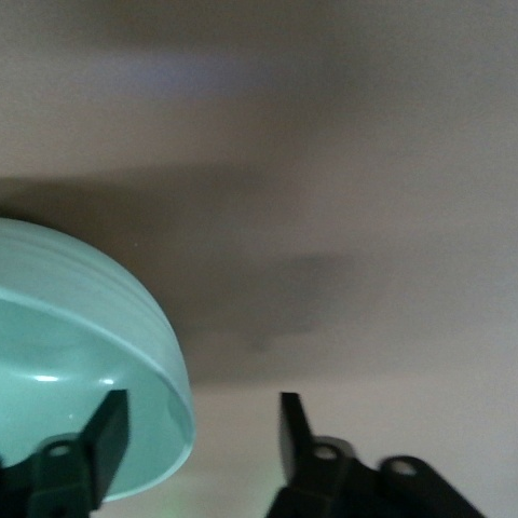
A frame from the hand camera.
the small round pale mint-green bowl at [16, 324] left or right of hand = left
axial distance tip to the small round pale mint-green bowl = 0.011 metres
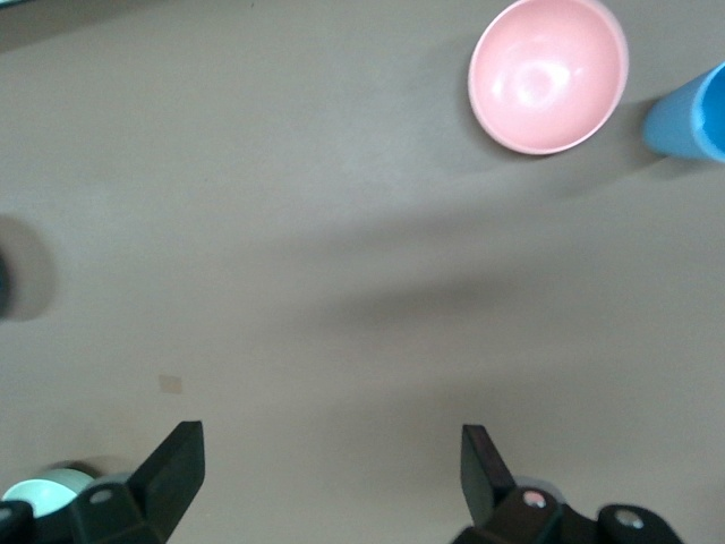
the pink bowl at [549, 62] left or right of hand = right
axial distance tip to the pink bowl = 0.286 metres
